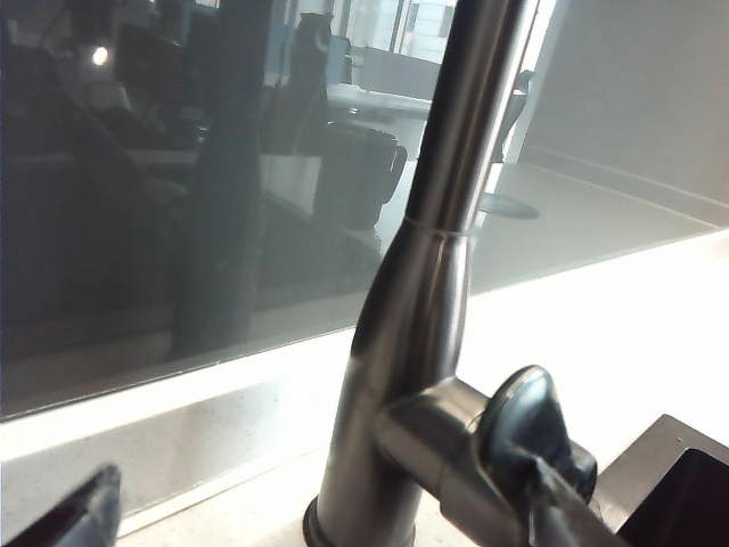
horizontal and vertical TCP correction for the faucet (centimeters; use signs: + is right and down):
(3, 0)
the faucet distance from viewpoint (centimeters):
10
